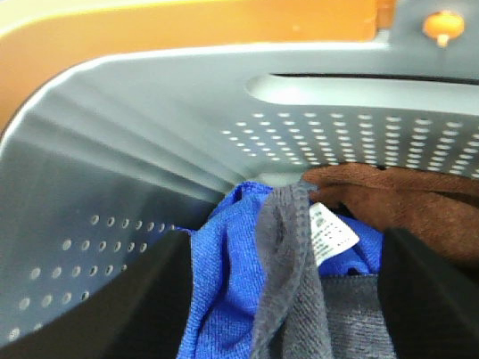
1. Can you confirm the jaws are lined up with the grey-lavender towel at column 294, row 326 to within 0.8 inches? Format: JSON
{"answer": false}
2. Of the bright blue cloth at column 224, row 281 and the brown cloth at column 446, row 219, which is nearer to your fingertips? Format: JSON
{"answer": "bright blue cloth"}
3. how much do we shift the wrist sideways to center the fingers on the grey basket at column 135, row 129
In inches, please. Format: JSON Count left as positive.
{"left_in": 2.2}
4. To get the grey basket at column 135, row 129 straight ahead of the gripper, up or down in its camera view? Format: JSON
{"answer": "up"}
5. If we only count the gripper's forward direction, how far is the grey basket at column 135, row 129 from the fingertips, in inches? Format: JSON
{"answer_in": 2.2}
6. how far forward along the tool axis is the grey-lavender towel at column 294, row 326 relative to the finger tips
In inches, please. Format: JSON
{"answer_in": 0.6}
